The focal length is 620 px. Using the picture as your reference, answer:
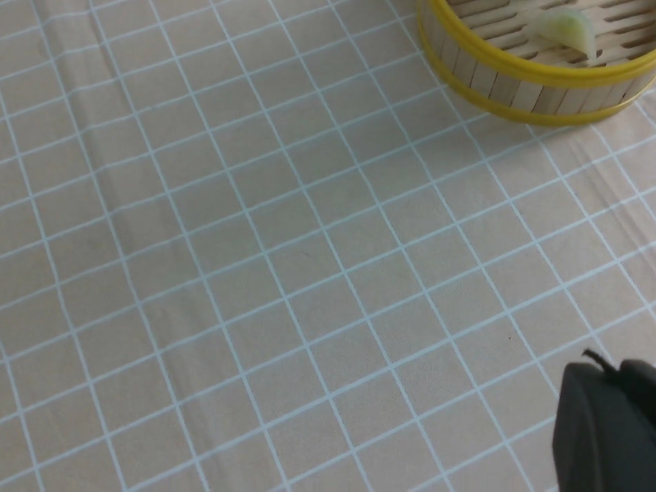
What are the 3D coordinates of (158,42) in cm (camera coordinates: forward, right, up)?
(55.9, -14.8, 17.9)

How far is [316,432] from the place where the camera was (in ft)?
1.40

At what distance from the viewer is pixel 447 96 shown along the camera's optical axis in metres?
0.53

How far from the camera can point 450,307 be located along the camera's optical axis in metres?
0.46

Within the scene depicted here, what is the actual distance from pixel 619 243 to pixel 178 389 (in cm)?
35.0

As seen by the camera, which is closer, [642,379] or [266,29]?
[642,379]

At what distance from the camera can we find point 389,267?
1.550 ft

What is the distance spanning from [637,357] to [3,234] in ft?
1.58

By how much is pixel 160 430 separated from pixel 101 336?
0.08m

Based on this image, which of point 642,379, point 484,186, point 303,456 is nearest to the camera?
point 642,379

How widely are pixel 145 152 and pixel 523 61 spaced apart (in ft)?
1.00

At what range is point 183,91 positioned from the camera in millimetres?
538

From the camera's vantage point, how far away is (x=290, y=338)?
452 millimetres

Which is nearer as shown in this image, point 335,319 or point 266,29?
point 335,319

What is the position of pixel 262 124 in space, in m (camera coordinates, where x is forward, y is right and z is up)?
(0.524, -0.055, 0.102)

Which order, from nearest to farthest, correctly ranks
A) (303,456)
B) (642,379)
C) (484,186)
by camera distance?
(642,379)
(303,456)
(484,186)

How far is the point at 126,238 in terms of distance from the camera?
1.593 ft

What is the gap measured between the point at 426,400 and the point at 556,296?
128 mm

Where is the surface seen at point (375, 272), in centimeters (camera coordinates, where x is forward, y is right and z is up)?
(47.1, 3.6, -2.0)

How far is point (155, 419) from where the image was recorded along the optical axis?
432 millimetres

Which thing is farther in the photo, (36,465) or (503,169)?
(503,169)

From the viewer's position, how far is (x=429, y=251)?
477 mm
